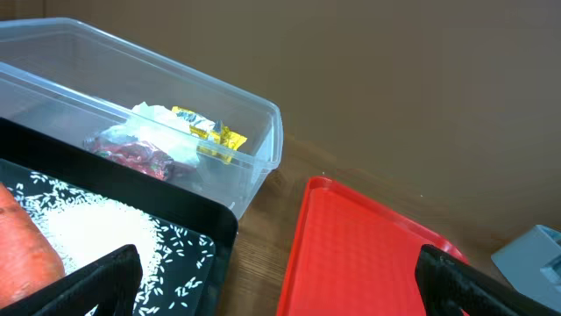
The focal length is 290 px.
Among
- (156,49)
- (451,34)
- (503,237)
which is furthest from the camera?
(503,237)

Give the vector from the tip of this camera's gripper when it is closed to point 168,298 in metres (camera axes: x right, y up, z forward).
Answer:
(-0.092, -0.082, 0.140)

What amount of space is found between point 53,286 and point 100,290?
0.47 inches

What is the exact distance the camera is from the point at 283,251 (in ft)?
1.103

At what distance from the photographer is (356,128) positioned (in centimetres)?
60.8

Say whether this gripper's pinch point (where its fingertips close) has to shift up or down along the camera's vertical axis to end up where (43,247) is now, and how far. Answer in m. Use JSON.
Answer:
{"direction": "down", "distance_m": 0.027}

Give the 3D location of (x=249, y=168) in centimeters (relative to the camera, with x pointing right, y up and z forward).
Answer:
(-3.4, -1.0, 30.6)

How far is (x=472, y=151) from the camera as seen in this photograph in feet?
1.964

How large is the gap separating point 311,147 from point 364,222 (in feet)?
0.712

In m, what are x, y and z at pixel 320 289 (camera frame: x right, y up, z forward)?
(0.044, -0.143, 0.312)

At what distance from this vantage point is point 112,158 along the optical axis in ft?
1.039

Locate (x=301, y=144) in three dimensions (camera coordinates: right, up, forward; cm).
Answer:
(4.5, 3.1, 61.0)

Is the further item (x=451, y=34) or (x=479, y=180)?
(x=479, y=180)

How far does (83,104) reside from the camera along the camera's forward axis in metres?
0.262

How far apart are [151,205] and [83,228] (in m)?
0.061

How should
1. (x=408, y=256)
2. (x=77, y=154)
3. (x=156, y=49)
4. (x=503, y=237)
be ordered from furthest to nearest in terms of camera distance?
(x=503, y=237) → (x=156, y=49) → (x=408, y=256) → (x=77, y=154)

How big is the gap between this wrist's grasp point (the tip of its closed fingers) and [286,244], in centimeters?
26.2

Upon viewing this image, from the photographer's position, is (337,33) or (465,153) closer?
(337,33)

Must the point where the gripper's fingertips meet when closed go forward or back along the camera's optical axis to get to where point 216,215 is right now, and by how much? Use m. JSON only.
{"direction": "forward", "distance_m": 0.199}

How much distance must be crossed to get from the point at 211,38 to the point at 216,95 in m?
0.179

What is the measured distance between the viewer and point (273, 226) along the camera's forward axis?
36.4cm

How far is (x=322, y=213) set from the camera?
43.0 centimetres

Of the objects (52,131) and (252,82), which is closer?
(52,131)

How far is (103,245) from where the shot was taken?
246 mm

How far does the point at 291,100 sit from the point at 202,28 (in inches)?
8.84

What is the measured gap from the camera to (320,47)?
54.3 centimetres

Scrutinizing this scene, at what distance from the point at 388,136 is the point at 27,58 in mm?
599
